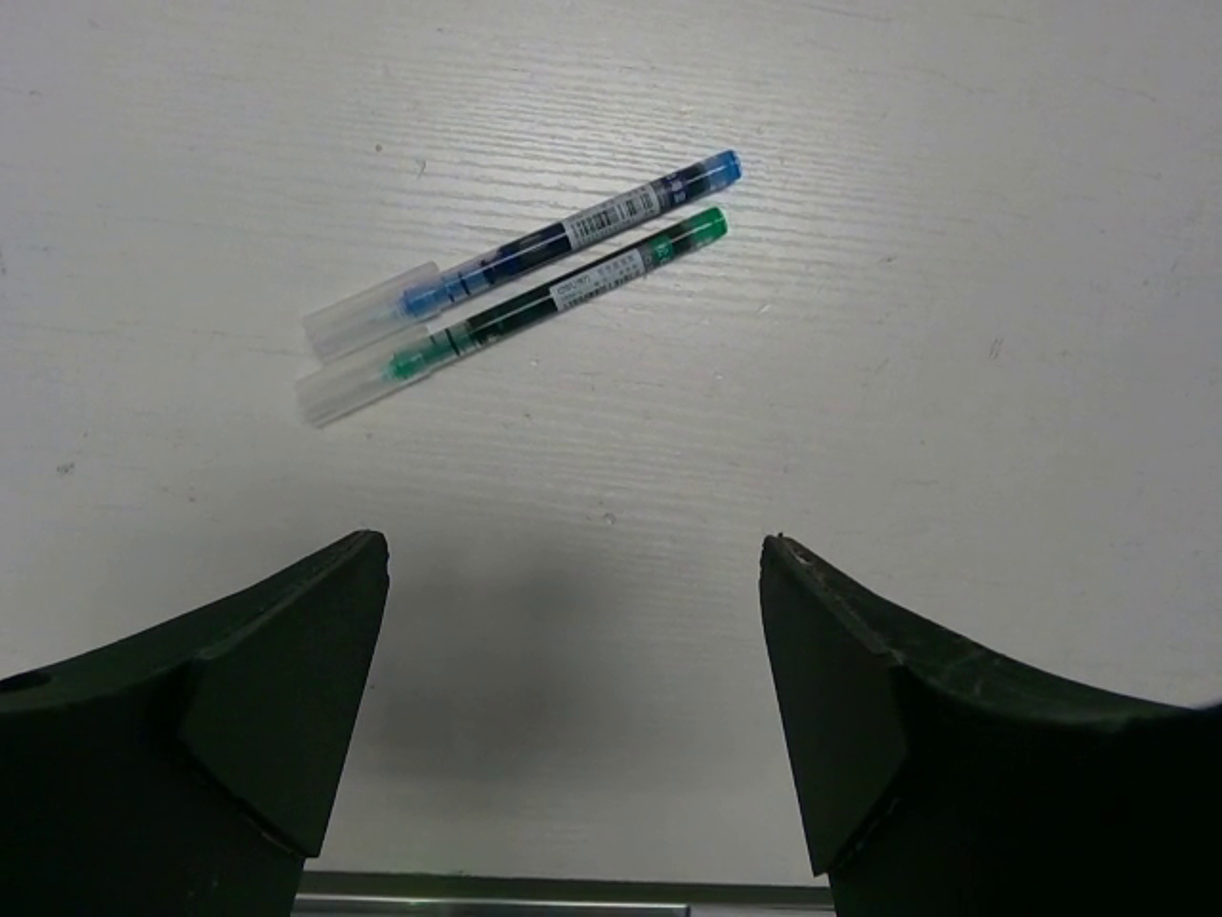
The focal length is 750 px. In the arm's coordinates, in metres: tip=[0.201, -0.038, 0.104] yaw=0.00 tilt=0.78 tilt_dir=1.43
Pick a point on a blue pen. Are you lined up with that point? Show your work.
Blue pen: at (417, 295)
Spot straight below the gripper: (544, 482)
Offset right in the picture ≈ -0.039 m
Offset up in the picture ≈ 0.059 m
Picture right, in the arm's axes = (cos(yaw), sin(yaw)) = (cos(0.00), sin(0.00)) = (1.000, 0.000)
Picture up, in the arm's axes = (-sin(yaw), cos(yaw)) = (0.000, 1.000)
Move = offset right × picture right + offset up × picture up = -0.039 × (1.000, 0.000) + 0.059 × (0.000, 1.000) = (-0.039, 0.059) m
Target = tip + move = (0.201, -0.038) + (-0.039, 0.059) = (0.162, 0.021) m
Distance to move = √((-0.039)² + 0.059²) = 0.071 m
Lined up (within 0.02 m)? 0.071 ≥ 0.02, so no
